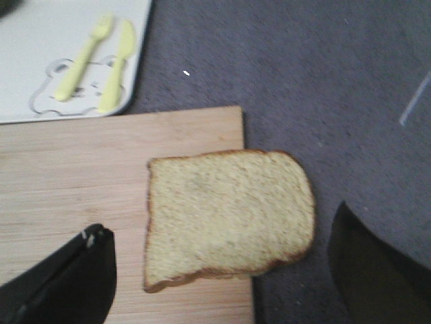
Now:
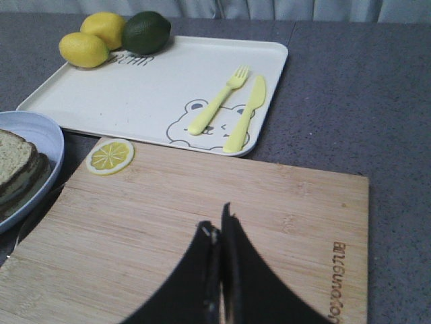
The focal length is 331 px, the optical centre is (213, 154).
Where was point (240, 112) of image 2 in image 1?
[111, 65]
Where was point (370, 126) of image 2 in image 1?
[241, 53]
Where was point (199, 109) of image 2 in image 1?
[63, 70]
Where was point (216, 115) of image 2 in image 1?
[84, 74]
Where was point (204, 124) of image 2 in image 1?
[71, 87]
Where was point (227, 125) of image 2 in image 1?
[99, 82]
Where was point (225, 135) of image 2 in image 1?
[97, 93]
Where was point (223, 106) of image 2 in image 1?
[91, 62]
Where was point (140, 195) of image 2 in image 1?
[11, 183]
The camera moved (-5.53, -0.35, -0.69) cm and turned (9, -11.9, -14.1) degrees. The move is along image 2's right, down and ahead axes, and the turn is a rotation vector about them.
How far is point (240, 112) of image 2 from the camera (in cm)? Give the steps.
Match in image 1: (111, 65)
Lens distortion: small
Corrected for the turn = (111, 65) rotated by (-9, 11.9, 14.1) degrees = (201, 108)
Shift in x = 201 − 240 = -39 px
Pixels from centre = 201 − 213 = -12 px
Depth = (focal length × move right − pixels from centre × move ahead) ÷ shift = (331 × (-5.53) − (-12) × (-0.69)) ÷ (-39) = (-1830.43 − 8.28) ÷ (-39) = -1838.71 ÷ (-39) = 47.1 cm
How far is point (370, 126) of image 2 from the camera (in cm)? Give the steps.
Match in image 1: (241, 53)
Lens distortion: small
Corrected for the turn = (241, 53) rotated by (-9, 11.9, 14.1) degrees = (328, 122)
Shift in x = 328 − 370 = -42 px
Pixels from centre = 328 − 213 = 115 px
Depth = (focal length × move right − pixels from centre × move ahead) ÷ shift = (331 × (-5.53) − 115 × (-0.69)) ÷ (-42) = (-1830.43 − (-79.35)) ÷ (-42) = -1751.08 ÷ (-42) = 41.7 cm
